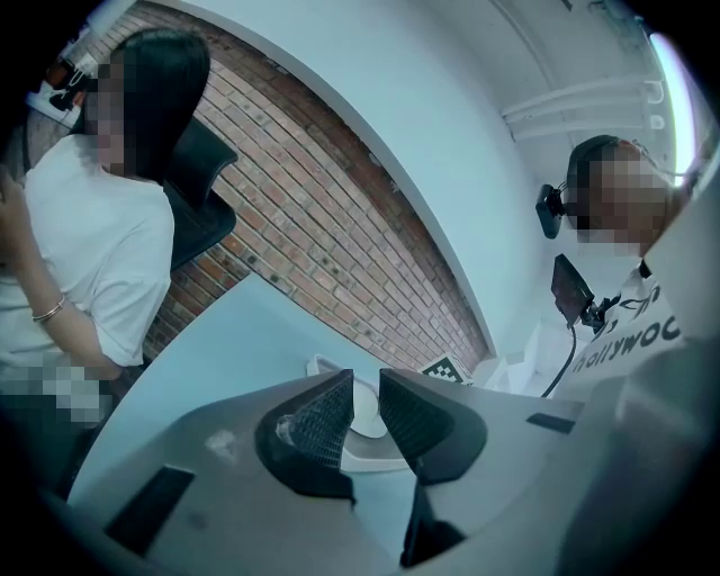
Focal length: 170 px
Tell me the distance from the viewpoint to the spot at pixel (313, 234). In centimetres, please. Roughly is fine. 63 centimetres
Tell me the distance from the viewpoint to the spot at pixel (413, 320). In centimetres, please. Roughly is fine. 97 centimetres
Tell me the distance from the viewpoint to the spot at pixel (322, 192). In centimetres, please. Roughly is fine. 60 centimetres
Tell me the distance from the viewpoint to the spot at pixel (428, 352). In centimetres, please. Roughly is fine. 111 centimetres
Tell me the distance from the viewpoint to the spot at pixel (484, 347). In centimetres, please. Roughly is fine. 155 centimetres
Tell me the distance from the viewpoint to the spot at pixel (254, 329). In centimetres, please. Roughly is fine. 30 centimetres
